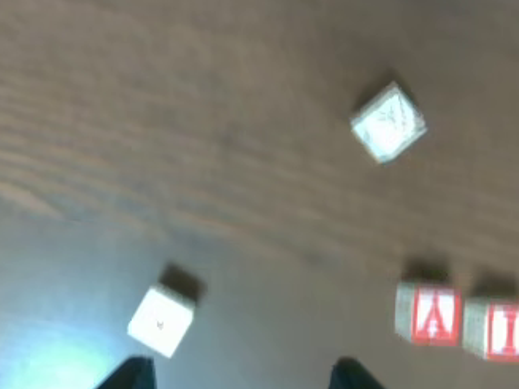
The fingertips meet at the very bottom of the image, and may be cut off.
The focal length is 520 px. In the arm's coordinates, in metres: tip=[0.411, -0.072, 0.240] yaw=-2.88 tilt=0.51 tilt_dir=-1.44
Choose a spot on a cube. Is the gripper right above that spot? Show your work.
Cube: at (389, 126)
Spot straight below the gripper: (208, 268)
Gap right in the picture ≈ 0.112 m
Gap up in the picture ≈ 0.091 m
Picture right, in the arm's axes = (cos(yaw), sin(yaw)) = (cos(-2.88), sin(-2.88)) = (-0.966, -0.259)
Picture up, in the arm's axes = (-sin(yaw), cos(yaw)) = (0.259, -0.966)
Move = gap right × picture right + gap up × picture up = 0.112 × (-0.966, -0.259) + 0.091 × (0.259, -0.966) = (-0.085, -0.117) m
Goal = tip + move = (0.411, -0.072) + (-0.085, -0.117) = (0.326, -0.189) m
Length of the move = √((-0.085)² + (-0.117)²) = 0.145 m
Lined up (within 0.02 m)? 0.145 ≥ 0.02, so no
